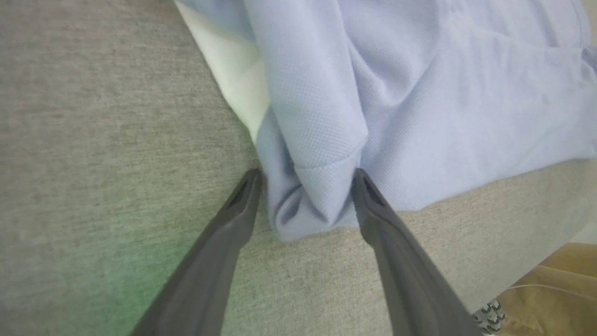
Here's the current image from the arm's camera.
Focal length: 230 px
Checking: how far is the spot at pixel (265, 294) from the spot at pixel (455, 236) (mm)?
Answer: 125 millimeters
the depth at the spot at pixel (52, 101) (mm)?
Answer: 71 millimeters
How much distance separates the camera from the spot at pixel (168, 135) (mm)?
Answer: 84 millimeters
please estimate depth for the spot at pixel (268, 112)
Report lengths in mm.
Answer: 90 millimeters
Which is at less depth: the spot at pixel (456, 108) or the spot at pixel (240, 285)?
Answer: the spot at pixel (240, 285)
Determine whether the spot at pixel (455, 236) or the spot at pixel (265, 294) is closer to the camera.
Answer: the spot at pixel (265, 294)
